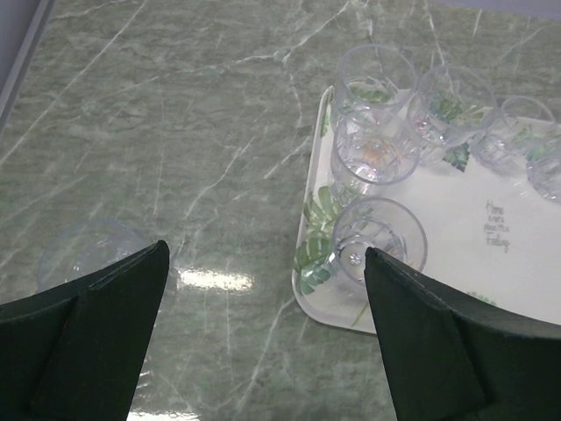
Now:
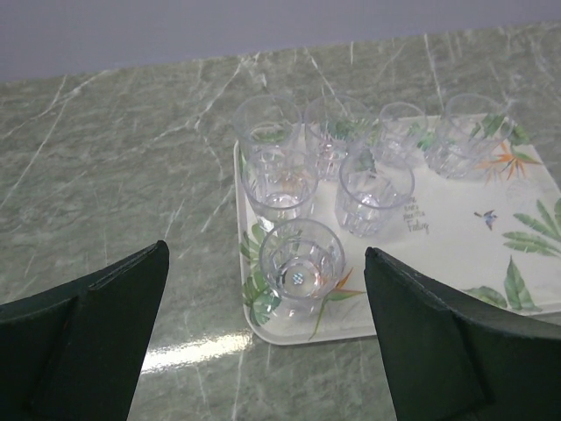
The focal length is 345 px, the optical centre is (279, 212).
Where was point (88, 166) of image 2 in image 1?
[161, 71]
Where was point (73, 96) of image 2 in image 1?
out of view
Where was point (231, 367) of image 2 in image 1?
[263, 327]
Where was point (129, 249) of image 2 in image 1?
[185, 174]
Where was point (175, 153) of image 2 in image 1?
[256, 84]
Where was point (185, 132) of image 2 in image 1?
[271, 62]
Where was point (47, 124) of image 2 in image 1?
[127, 12]
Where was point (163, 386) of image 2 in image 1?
[190, 325]
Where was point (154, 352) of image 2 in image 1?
[189, 288]
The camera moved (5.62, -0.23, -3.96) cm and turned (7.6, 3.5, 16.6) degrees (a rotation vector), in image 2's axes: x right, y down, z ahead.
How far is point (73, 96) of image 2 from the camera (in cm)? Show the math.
Same point in image 1: out of view, so can't triangulate
Depth: about 55.3 cm
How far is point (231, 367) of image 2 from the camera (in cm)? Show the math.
Same point in image 1: (263, 327)
Lens distortion: small
Without the rotation = (263, 327) rotated by (-7.6, -3.5, -16.6) degrees = (283, 383)
Disparity in x = 283 - 231 = 52 px
Pixels from centre = 283 - 279 = 4 px
Depth = (focal length * move right - pixels from centre * move ahead) / disparity = (345 * 5.62 - 4 * (-3.96)) / 52 = (1938.9 - (-15.84)) / 52 = 1954.74 / 52 = 37.6 cm
